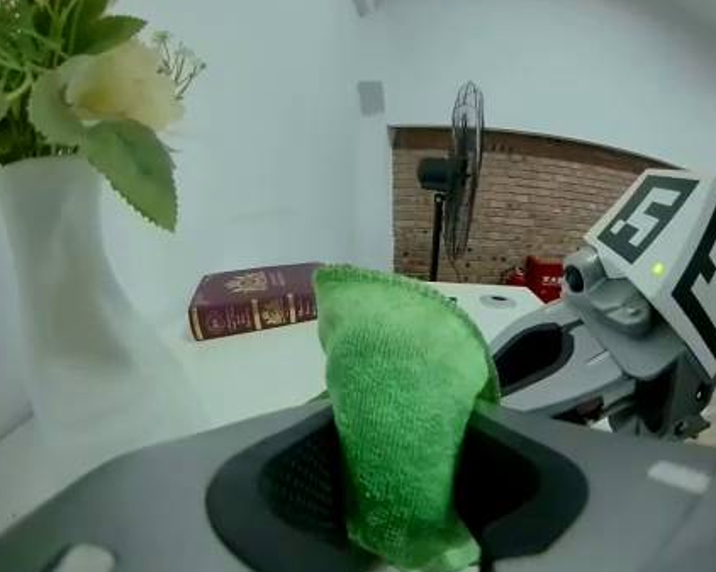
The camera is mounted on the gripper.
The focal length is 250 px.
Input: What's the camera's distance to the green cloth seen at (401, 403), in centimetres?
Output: Around 6.7cm
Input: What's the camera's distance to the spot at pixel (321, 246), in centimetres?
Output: Around 98.0cm
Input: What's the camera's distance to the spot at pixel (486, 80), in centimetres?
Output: Around 119.1cm
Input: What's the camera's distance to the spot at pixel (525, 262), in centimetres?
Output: Around 171.0cm
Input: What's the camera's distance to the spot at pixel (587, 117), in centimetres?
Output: Around 109.8cm
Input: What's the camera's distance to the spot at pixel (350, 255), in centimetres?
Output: Around 137.7cm
